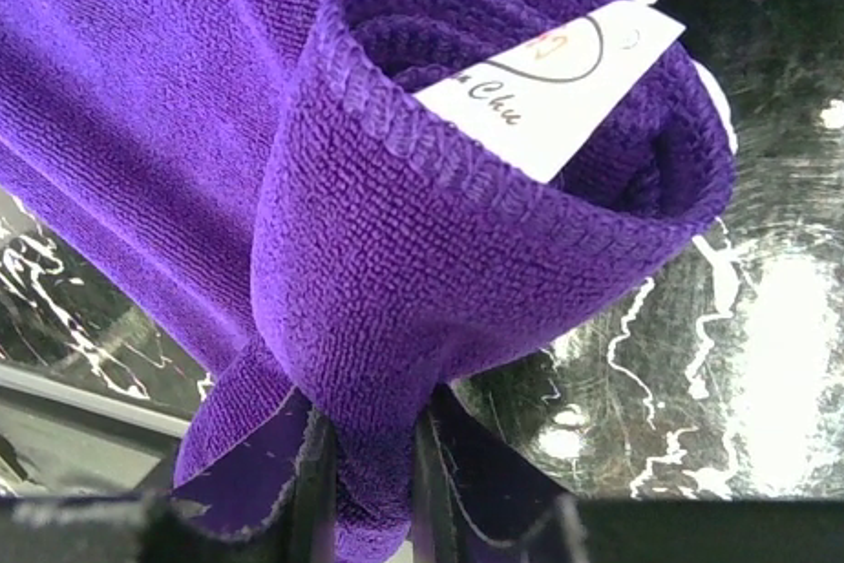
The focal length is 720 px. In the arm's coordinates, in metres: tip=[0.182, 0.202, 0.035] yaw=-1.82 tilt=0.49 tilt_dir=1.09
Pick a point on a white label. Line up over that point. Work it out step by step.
White label: at (530, 103)
Where the gripper would land: (420, 300)
Gap right in the picture: about 0.024 m
Gap up in the picture: about 0.070 m
Picture right, in the arm's axes = (cos(yaw), sin(yaw)) = (cos(-1.82), sin(-1.82)) = (-0.247, -0.969)
Picture up, in the arm's axes = (-sin(yaw), cos(yaw)) = (0.969, -0.247)
Move = gap right * picture right + gap up * picture up = 0.024 * (-0.247, -0.969) + 0.070 * (0.969, -0.247) = (0.062, -0.041) m
New position = tip + move = (0.182, 0.202) + (0.062, -0.041) = (0.244, 0.161) m
Length of the move = sqrt(0.062^2 + (-0.041)^2) = 0.074 m
Lined up to begin with (within 0.02 m)? 0.074 >= 0.02, so no
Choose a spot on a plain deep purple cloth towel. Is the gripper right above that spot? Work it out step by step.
Plain deep purple cloth towel: at (174, 31)
Where the gripper would land: (420, 300)
Gap right in the picture: about -0.054 m
Gap up in the picture: about 0.054 m
Picture right, in the arm's axes = (cos(yaw), sin(yaw)) = (cos(-1.82), sin(-1.82)) = (-0.247, -0.969)
Picture up, in the arm's axes = (-sin(yaw), cos(yaw)) = (0.969, -0.247)
Move = gap right * picture right + gap up * picture up = -0.054 * (-0.247, -0.969) + 0.054 * (0.969, -0.247) = (0.066, 0.039) m
New position = tip + move = (0.182, 0.202) + (0.066, 0.039) = (0.248, 0.241) m
Length of the move = sqrt(0.066^2 + 0.039^2) = 0.077 m
Lined up (within 0.02 m)? 0.077 >= 0.02, so no
